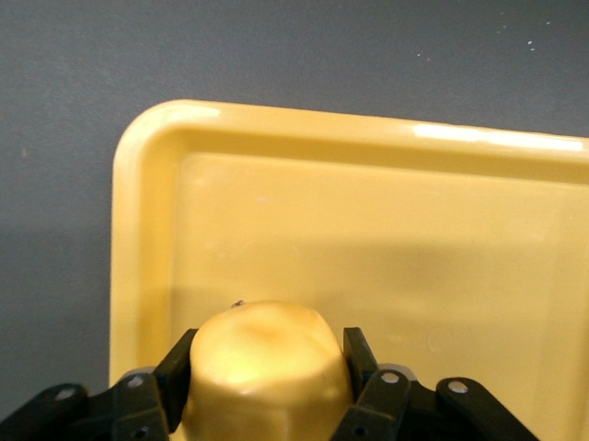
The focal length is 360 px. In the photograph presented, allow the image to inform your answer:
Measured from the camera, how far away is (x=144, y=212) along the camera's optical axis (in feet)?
0.625

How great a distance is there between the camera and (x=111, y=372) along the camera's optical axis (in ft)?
0.636

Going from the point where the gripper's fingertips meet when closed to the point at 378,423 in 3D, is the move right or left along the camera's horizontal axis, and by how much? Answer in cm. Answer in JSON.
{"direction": "right", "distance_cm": 3.0}

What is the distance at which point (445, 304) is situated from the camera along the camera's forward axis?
0.236 m

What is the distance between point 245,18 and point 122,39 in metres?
0.072

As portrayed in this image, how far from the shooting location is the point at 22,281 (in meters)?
0.217

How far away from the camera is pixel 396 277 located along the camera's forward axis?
23.1 cm

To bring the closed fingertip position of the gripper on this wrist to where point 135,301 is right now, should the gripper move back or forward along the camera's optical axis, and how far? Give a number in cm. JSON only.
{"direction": "forward", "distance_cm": 2.9}

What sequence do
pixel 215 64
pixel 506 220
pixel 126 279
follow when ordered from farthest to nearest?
pixel 506 220, pixel 215 64, pixel 126 279

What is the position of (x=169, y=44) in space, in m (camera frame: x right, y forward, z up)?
(-0.075, 0.208, 0.106)

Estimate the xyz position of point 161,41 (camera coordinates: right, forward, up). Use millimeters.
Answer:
(-80, 207, 107)

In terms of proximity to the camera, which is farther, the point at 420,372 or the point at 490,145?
the point at 420,372

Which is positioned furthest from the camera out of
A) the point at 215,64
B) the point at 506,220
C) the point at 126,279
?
the point at 506,220

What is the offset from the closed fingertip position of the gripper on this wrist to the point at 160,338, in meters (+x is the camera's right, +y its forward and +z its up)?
(-0.071, 0.047, -0.006)

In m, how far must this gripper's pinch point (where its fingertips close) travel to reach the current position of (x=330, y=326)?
0.074

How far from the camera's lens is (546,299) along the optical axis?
24.3cm

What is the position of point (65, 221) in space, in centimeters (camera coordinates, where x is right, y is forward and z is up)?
(-14.0, 21.4, 0.2)

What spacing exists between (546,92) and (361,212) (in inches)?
5.65

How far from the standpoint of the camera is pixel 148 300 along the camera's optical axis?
7.87 inches

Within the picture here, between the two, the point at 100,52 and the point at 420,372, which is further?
the point at 420,372

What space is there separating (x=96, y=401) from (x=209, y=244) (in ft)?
0.380

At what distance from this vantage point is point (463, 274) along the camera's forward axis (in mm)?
235

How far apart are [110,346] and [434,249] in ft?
0.660

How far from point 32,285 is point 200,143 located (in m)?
0.137

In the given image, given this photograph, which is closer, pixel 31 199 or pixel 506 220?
pixel 31 199

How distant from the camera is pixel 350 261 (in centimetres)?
22.7

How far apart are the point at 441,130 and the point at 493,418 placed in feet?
0.493
